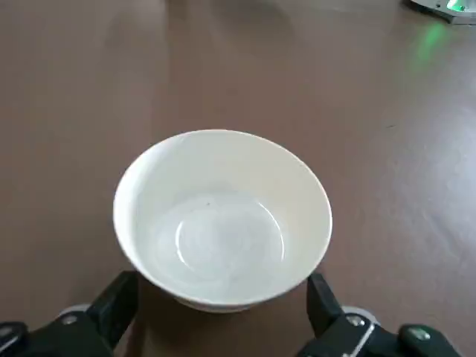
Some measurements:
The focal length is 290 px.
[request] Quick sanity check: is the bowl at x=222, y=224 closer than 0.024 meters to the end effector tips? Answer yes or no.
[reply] No.
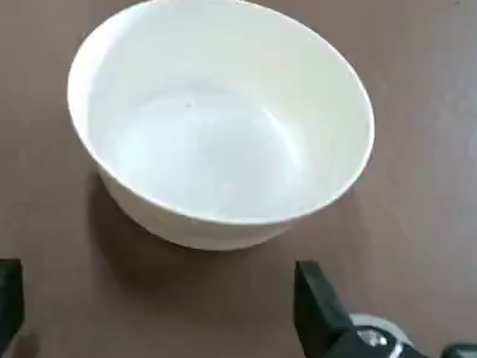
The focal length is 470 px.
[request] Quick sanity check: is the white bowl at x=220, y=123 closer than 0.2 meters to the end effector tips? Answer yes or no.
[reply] Yes.
